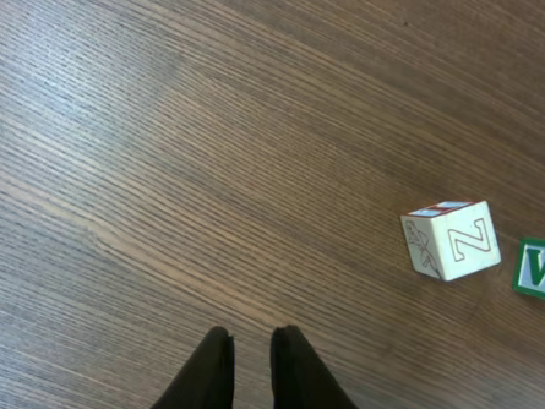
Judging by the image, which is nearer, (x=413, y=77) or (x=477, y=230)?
(x=477, y=230)

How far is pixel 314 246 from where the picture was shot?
8.02 inches

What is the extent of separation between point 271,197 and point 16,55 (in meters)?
0.14

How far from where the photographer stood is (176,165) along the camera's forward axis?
192 mm

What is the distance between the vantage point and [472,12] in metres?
0.22

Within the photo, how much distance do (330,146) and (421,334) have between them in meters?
0.11

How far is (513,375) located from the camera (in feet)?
0.73

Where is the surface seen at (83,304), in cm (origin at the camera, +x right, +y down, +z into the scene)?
(-9.0, 4.7, 18.5)

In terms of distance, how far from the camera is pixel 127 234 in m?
0.19

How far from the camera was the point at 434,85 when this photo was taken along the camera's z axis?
21.4 cm

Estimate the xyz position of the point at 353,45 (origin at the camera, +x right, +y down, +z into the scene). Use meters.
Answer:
(0.041, -0.082, 0.207)

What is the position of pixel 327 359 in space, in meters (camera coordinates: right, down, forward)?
(0.028, 0.080, 0.205)

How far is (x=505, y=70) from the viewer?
22.1 cm

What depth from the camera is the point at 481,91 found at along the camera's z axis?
0.718ft

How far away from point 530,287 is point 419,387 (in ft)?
0.26

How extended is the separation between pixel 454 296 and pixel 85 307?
190 mm

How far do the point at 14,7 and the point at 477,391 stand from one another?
0.30 metres

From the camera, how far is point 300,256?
0.20 metres

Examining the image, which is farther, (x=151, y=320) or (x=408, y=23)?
(x=408, y=23)

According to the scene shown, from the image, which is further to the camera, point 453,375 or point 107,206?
point 453,375

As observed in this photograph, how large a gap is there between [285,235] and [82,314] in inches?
4.13
